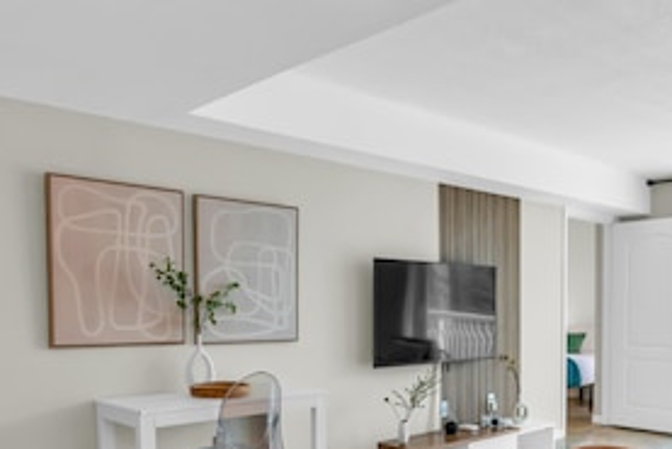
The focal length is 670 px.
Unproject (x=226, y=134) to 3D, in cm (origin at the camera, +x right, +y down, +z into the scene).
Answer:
(-55, -46, 379)

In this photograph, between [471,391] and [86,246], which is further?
[471,391]

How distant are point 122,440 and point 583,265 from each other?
640 cm

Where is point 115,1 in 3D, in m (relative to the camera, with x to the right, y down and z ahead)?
(-0.66, -0.68, 2.30)

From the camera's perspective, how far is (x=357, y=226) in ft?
14.7

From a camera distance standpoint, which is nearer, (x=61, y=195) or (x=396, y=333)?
(x=61, y=195)

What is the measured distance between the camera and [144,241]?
363 cm

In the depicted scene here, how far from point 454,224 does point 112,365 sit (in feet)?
8.54

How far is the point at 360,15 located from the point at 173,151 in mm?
1772

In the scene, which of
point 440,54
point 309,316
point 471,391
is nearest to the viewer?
point 440,54

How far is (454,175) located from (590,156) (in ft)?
5.01

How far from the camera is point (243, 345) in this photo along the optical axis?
3.94 metres

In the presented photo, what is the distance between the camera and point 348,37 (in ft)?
8.12

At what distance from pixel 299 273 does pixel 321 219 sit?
0.38 meters

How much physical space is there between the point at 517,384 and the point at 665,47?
10.4 ft

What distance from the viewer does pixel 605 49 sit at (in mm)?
3157

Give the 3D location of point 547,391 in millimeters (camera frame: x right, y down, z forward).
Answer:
(1900, 1503, 5618)

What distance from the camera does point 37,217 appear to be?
11.2 ft

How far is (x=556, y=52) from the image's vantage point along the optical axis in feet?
10.6

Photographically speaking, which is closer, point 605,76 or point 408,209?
point 605,76

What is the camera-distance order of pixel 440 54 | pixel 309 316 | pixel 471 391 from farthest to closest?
1. pixel 471 391
2. pixel 309 316
3. pixel 440 54

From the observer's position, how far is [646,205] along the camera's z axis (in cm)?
614

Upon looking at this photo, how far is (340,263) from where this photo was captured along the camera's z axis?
4.38 metres
